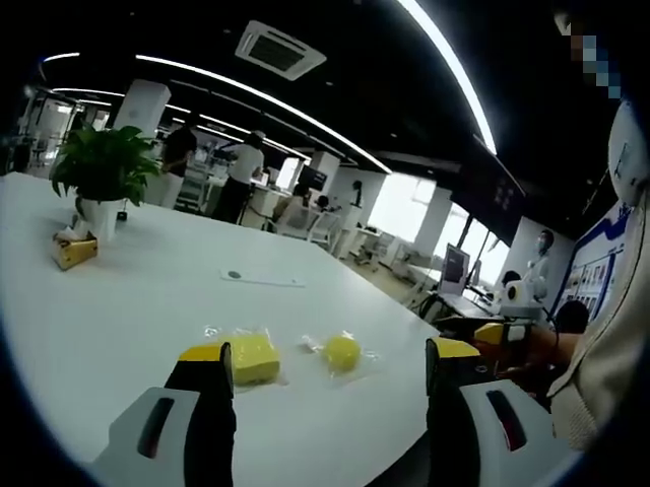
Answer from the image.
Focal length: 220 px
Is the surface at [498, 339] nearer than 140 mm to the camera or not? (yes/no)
no
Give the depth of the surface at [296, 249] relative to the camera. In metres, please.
1.153
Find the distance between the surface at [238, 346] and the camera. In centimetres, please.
29.1
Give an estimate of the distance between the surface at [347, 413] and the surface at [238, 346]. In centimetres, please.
21.3
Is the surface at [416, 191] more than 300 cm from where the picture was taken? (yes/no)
yes
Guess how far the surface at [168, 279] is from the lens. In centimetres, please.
40.3
